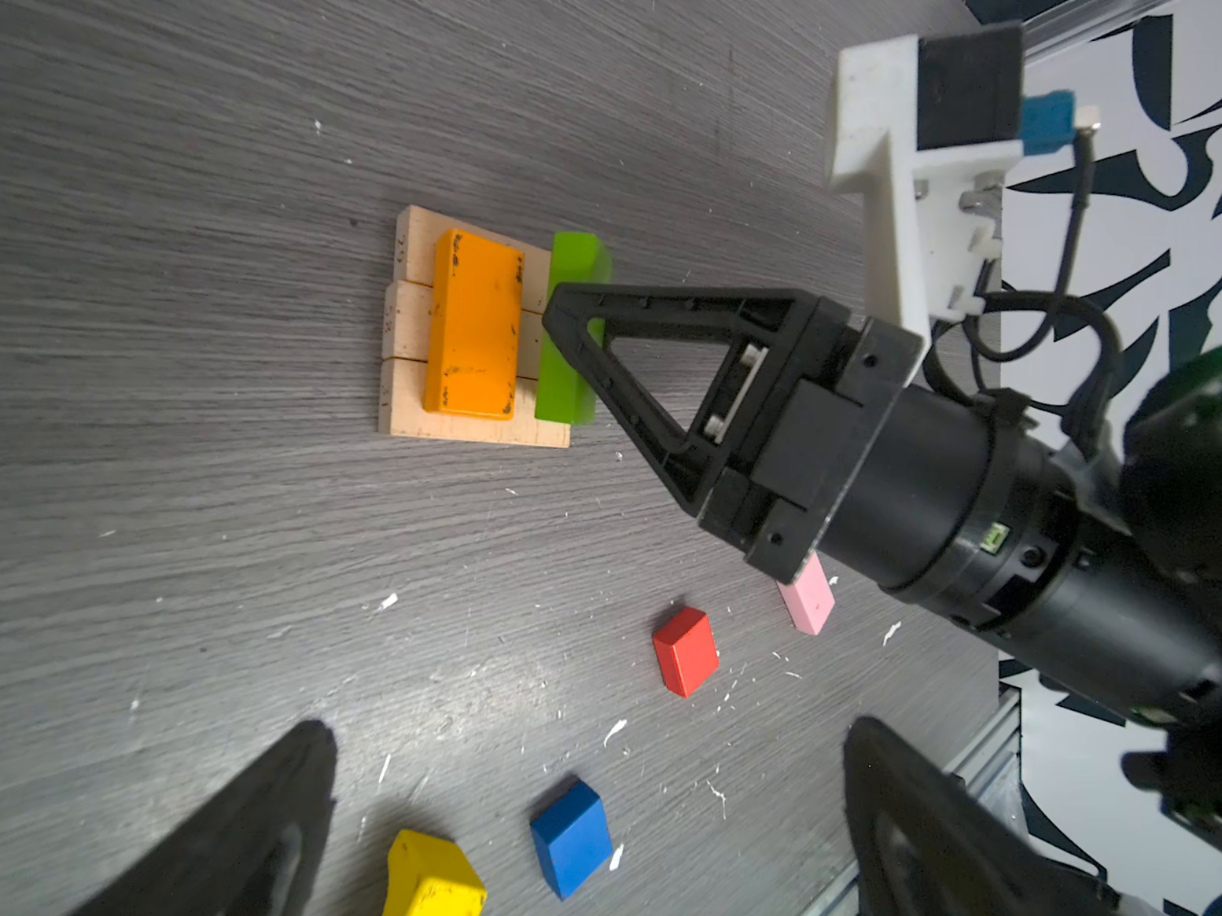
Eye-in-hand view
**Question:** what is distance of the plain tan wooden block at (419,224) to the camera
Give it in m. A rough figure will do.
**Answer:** 0.18

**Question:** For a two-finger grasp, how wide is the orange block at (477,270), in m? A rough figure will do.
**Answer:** 0.03

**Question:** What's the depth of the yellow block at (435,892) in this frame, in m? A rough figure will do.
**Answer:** 0.17

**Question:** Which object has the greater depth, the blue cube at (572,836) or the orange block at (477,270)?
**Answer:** blue cube

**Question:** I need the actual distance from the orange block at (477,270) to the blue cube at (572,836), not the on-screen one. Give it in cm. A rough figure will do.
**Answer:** 22

